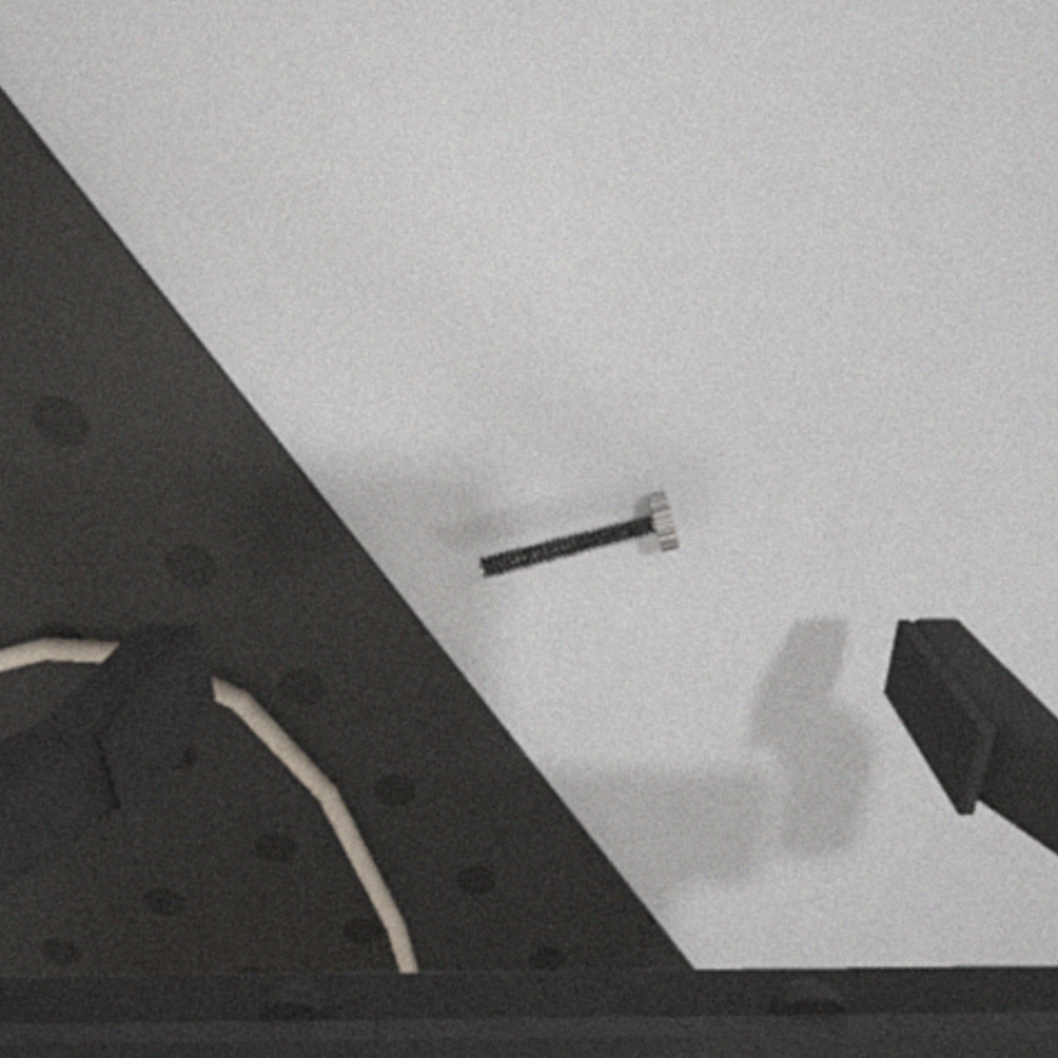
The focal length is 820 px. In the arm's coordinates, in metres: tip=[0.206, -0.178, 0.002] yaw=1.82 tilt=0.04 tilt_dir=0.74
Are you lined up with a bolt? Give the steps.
Bolt: at (584, 542)
Spot straight below the gripper: (548, 572)
Offset right in the picture ~ 0.005 m
Offset up in the picture ~ 0.009 m
Picture right, in the arm's axes = (cos(yaw), sin(yaw)) = (cos(1.82), sin(1.82)) = (-0.247, 0.969)
Picture up, in the arm's axes = (-sin(yaw), cos(yaw)) = (-0.969, -0.247)
Move = offset right * picture right + offset up * picture up = 0.005 * (-0.247, 0.969) + 0.009 * (-0.969, -0.247) = (-0.010, 0.003) m
Goal = tip + move = (0.206, -0.178) + (-0.010, 0.003) = (0.196, -0.175) m
Length of the move = sqrt((-0.010)**2 + 0.003**2) = 0.010 m
Lined up (within 0.02 m)? 0.010 < 0.02, so yes
